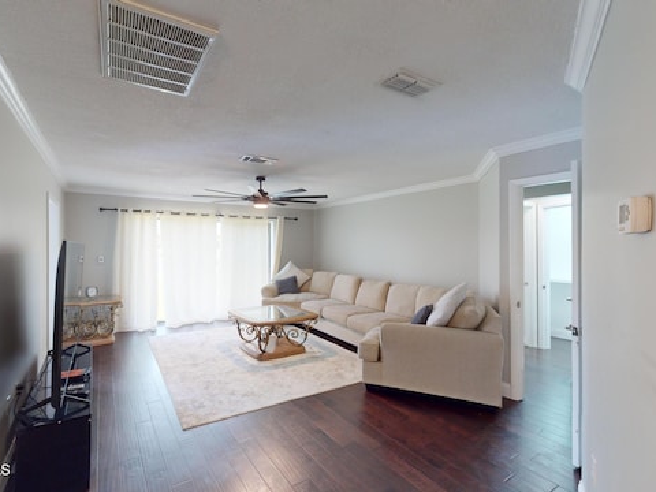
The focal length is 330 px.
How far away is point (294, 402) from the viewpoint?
3.14 m

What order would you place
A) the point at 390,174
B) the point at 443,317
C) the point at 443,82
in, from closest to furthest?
the point at 443,82, the point at 443,317, the point at 390,174

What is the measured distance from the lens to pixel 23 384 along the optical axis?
87.6 inches

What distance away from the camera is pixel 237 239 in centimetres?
643

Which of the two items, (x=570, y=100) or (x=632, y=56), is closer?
(x=632, y=56)

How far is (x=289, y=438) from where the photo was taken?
2.57 meters

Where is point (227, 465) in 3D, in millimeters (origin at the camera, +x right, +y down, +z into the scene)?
(-709, 1517, 2208)

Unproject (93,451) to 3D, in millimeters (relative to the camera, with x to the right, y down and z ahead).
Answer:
(-1726, 1508, 2223)

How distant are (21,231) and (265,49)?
88.2 inches

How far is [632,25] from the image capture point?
3.79ft

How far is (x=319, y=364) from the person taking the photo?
414 centimetres

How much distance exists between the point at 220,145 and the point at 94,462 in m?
2.64

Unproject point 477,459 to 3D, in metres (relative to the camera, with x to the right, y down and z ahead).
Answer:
(1.03, 1.51, 2.46)

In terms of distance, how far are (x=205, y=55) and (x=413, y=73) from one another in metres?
1.09

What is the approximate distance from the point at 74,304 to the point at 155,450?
10.5ft

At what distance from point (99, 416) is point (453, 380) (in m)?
3.23

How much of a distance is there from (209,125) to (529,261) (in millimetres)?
5031

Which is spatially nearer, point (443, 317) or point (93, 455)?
point (93, 455)

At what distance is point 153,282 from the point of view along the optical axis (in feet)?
18.2

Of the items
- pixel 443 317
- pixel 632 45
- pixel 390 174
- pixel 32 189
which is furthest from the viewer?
pixel 390 174

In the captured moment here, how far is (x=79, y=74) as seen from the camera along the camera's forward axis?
1660 mm

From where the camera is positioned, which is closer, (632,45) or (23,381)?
(632,45)

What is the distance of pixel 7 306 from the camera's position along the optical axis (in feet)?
6.12
